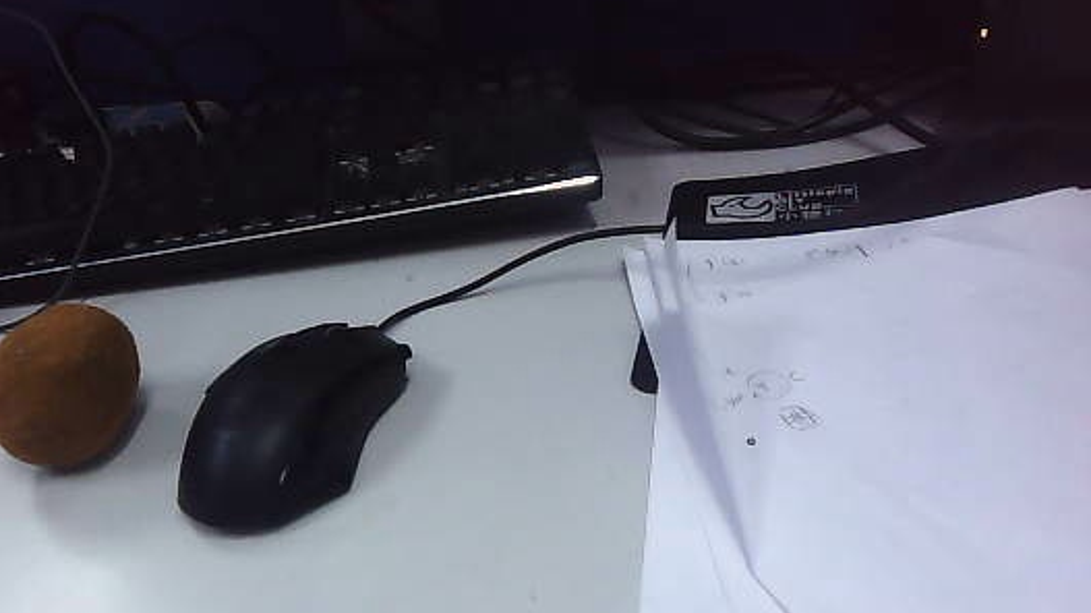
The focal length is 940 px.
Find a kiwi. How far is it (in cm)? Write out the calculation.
Location: (61, 384)
Edges: (61, 303), (61, 473)
Size in pixels = 473 − 303 = 170 px
Actual size ≈ 6.8 cm
Depth = focal length × actual size ÷ size in pixels = 940 × 6.8 ÷ 170 = 37.6 cm
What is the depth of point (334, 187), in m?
0.502
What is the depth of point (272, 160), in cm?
52.7
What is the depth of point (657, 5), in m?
0.596
